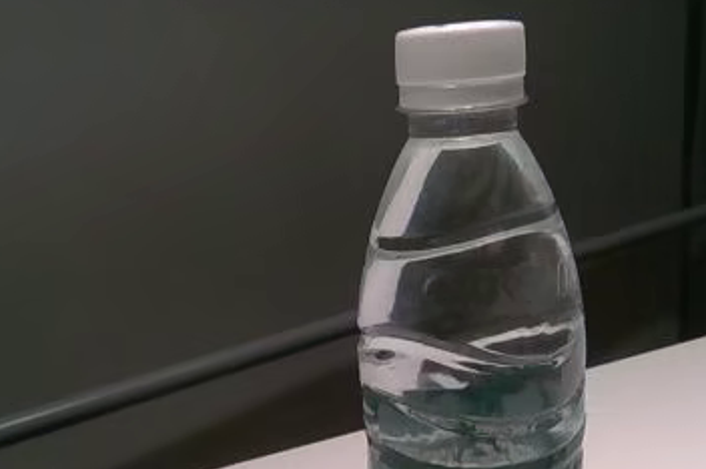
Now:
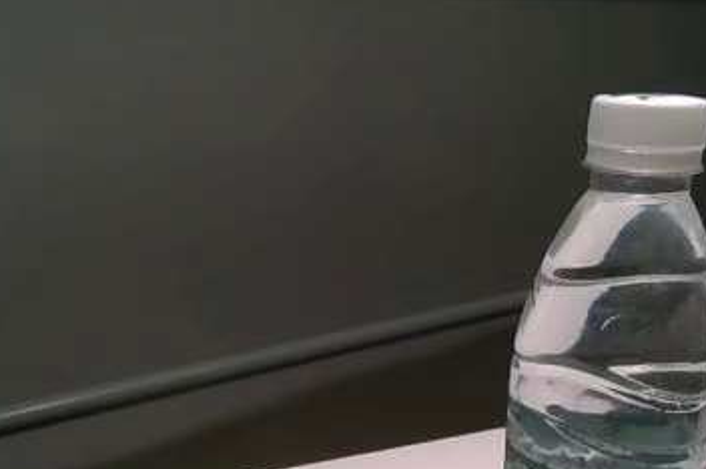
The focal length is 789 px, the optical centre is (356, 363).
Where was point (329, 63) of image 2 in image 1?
[270, 52]
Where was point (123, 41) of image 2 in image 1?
[53, 48]
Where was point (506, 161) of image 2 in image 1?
hidden
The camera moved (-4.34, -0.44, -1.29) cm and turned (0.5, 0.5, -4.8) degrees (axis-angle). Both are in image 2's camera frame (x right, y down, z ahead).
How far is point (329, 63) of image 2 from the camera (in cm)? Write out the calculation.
In image 1: (270, 52)
Lens distortion: small
Corrected for the turn = (270, 52) rotated by (-0.5, -0.5, 4.8) degrees = (289, 53)
Disparity in x = 289 - 329 = -40 px
Pixels from centre = 289 - 356 = -67 px
Depth = (focal length * move right - pixels from centre * move ahead) / disparity = (789 * (-4.34) - (-67) * (-1.29)) / (-40) = (-3424.26 - 86.43) / (-40) = -3510.69 / (-40) = 87.8 cm
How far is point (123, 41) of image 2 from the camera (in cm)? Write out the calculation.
In image 1: (53, 48)
Lens distortion: small
Corrected for the turn = (53, 48) rotated by (-0.5, -0.5, 4.8) degrees = (73, 30)
Disparity in x = 73 - 123 = -50 px
Pixels from centre = 73 - 356 = -283 px
Depth = (focal length * move right - pixels from centre * move ahead) / disparity = (789 * (-4.34) - (-283) * (-1.29)) / (-50) = (-3424.26 - 365.07) / (-50) = -3789.33 / (-50) = 75.8 cm
